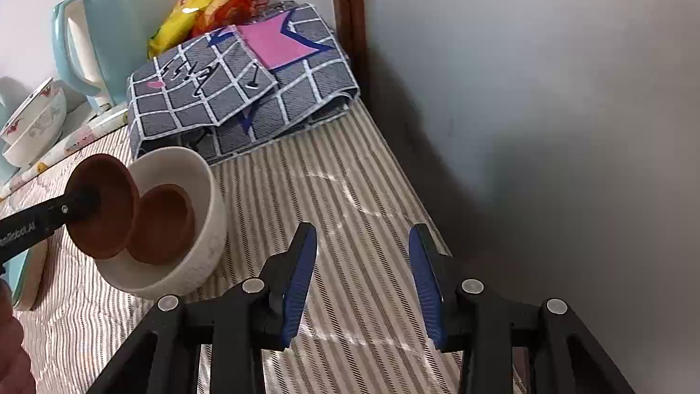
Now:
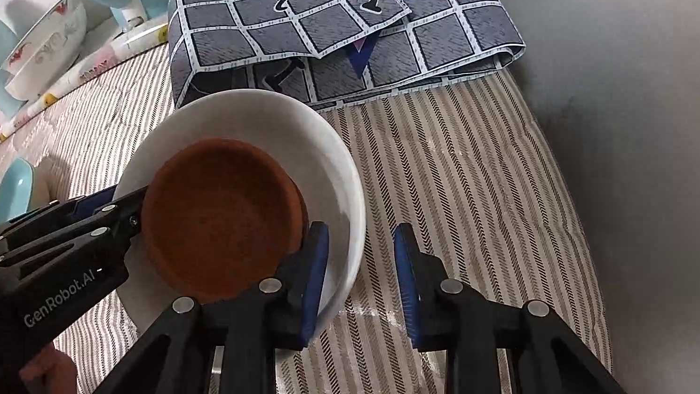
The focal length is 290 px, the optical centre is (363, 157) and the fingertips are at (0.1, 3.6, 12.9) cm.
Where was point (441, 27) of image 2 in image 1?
[298, 88]
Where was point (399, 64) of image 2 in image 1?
[271, 121]
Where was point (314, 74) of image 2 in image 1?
[218, 137]
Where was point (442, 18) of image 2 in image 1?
[298, 82]
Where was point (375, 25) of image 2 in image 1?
[253, 97]
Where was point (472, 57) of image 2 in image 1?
[316, 106]
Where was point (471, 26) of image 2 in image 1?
[316, 83]
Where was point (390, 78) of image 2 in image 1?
[266, 132]
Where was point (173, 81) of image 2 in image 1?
[132, 150]
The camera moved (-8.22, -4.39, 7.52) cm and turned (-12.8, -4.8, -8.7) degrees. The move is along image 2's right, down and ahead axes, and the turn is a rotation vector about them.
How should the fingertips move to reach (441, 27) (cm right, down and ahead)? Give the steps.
Same point in image 1: (298, 88)
Lens distortion: too large to triangulate
Estimated depth: about 18.6 cm
Right of the camera: about 5.6 cm
Down from the camera: about -9.3 cm
From the fingertips = (right, down, depth) - fingertips = (5.6, -9.3, 18.6) - (0.1, 3.6, 12.9) = (5.5, -12.9, 5.7) cm
Would closing now pinch that exact spot? no
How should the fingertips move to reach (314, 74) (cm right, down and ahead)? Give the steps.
Same point in image 1: (218, 137)
Lens distortion: too large to triangulate
Estimated depth: about 19.3 cm
Right of the camera: about -3.4 cm
Down from the camera: about -5.7 cm
From the fingertips = (right, down, depth) - fingertips = (-3.4, -5.7, 19.3) - (0.1, 3.6, 12.9) = (-3.5, -9.3, 6.4) cm
Would closing now pinch that exact spot? no
